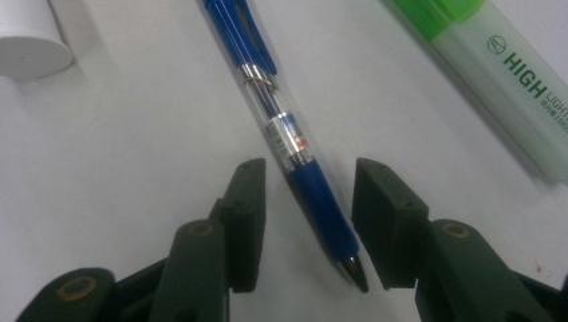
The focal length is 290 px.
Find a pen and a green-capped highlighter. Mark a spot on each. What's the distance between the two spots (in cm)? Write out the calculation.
Pen: pixel (276, 128), depth ≈ 11.4 cm
Green-capped highlighter: pixel (512, 78), depth ≈ 10.8 cm
Difference in the image plane ≈ 9.0 cm
Depth difference = 11.4 - 10.8 = 0.6 cm
Straight-line distance = sqrt(difference in the image plane^2 + depth difference^2) = sqrt(9.0^2 + 0.6^2) = 9.0 cm
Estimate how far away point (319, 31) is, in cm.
12.0
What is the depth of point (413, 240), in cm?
7.0
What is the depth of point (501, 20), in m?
0.108
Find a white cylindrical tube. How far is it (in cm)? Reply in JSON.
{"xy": [36, 55], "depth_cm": 10.1}
